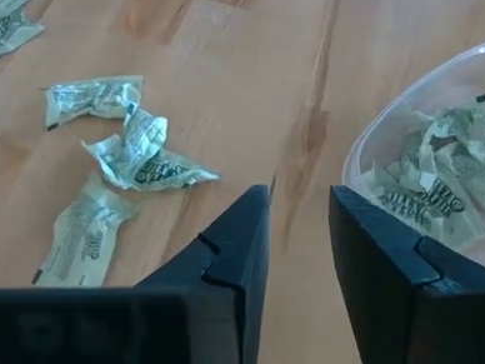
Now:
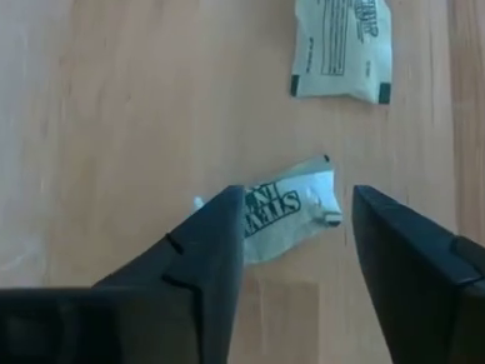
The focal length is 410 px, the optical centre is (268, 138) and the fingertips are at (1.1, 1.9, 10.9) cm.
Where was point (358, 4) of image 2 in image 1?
[89, 235]
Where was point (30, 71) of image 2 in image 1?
out of view
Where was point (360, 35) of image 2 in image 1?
[83, 256]
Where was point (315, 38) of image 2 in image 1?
[61, 248]
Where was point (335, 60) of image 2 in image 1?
[65, 268]
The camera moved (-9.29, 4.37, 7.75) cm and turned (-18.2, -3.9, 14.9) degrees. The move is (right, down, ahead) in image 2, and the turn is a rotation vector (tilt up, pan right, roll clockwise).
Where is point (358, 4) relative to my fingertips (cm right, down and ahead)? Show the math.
Match in image 1: (89, 235)
Lens distortion: small
Corrected for the turn = (89, 235) rotated by (18.2, 3.9, -14.9) degrees = (140, 140)
Disparity in x = 140 - 358 = -218 px
Pixels from centre = 140 - 268 = -128 px
Depth = (focal length * move right - pixels from centre * move ahead) / disparity = (410 * (-9.29) - (-128) * 7.75) / (-218) = (-3808.9 - (-992)) / (-218) = -2816.9 / (-218) = 12.9 cm
Right of the camera = (x - centre x) * depth / focal length = (358 - 268) * 12.9 / 410 = 2.8 cm
Down from the camera = (y - centre y) * depth / focal length = (4 - 138) * 12.9 / 410 = -4.2 cm
Offset = (right, down, depth) - fingertips = (2.8, -4.2, 12.9) - (1.1, 1.9, 10.9) = (1.7, -6.1, 2.0) cm
If I closed now, would that point be between the fingertips? no
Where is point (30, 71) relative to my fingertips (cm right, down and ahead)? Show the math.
Match in image 1: out of view, so can't triangulate
Estimated depth ~ 14.2 cm
Right of the camera = (x - centre x) * depth / focal length = (30 - 268) * 14.2 / 410 = -8.2 cm
Down from the camera = (y - centre y) * depth / focal length = (71 - 138) * 14.2 / 410 = -2.3 cm
Offset = (right, down, depth) - fingertips = (-8.2, -2.3, 14.2) - (1.1, 1.9, 10.9) = (-9.3, -4.2, 3.3) cm
If I closed now, would that point be between the fingertips? no
